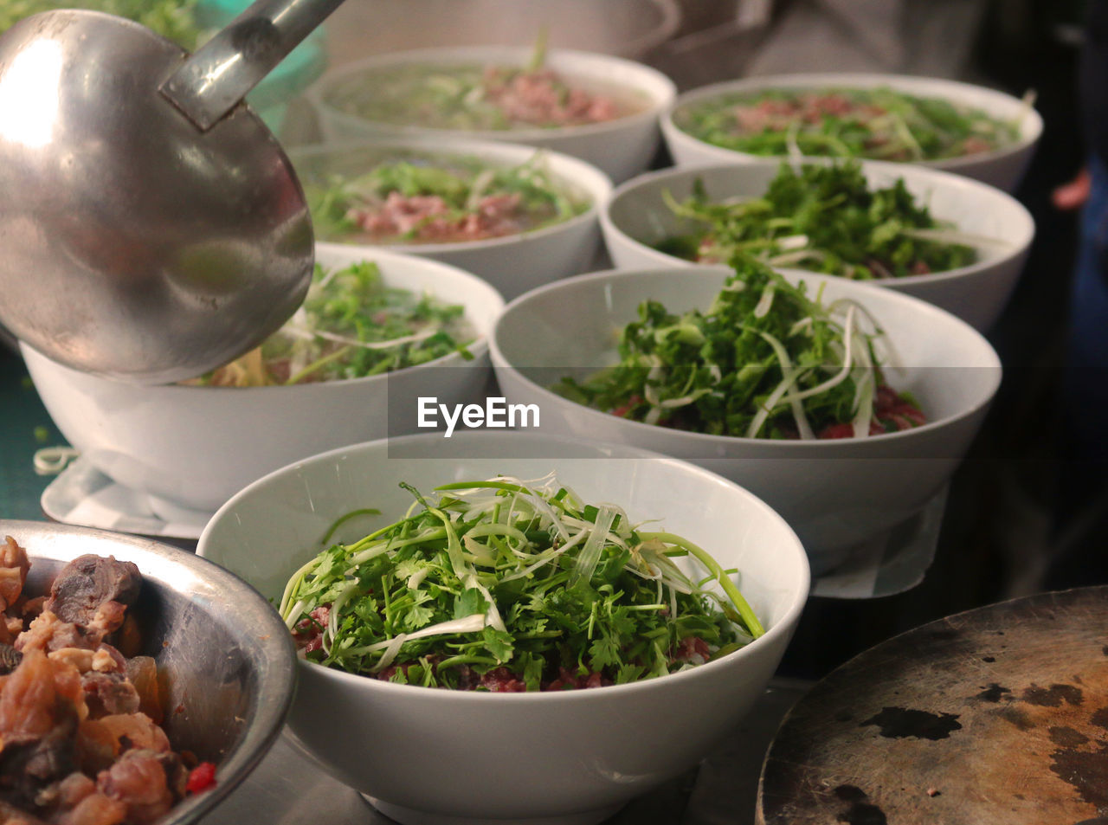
Between the white ceramic bowl near (x=764, y=467) and the green herb garnish near (x=513, y=594), how far is it in centimeters?
12.7
Compute the norm of the vector from the bowl of chopped herbs near (x=762, y=385) to the cooked meat chunk near (x=93, y=589). Answer in centimeters.
27.5
Please give distance of the point at (x=38, y=140) from the bowl foot near (x=486, y=821). Answer in centimeters.
25.4
Give me the direct distance from the point at (x=653, y=277) to the point at (x=59, y=277). Answer in centimeters.
30.4
How far away does the bowl of chopped herbs near (x=762, y=385) sit from the point where this was shot in centimeters?
63.8
